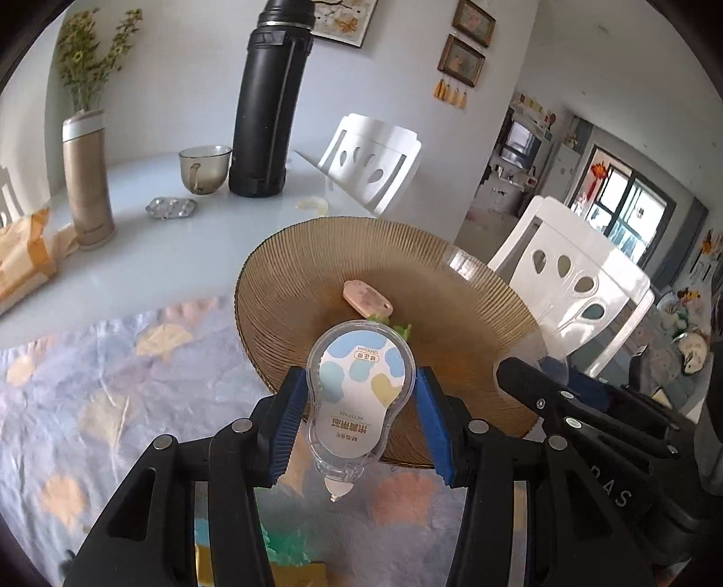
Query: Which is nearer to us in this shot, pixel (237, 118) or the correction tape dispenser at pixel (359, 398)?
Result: The correction tape dispenser at pixel (359, 398), by the look of it.
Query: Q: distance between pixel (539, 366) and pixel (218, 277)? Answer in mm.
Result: About 309 millimeters, straight-line.
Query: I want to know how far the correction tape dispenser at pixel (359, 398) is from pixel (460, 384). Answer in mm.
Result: Roughly 165 millimeters in a straight line.
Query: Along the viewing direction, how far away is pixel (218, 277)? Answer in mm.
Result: I'd estimate 280 millimeters.
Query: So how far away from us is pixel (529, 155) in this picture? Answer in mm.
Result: 3315 millimeters.
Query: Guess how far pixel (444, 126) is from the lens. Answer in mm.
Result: Roughly 1041 millimeters.
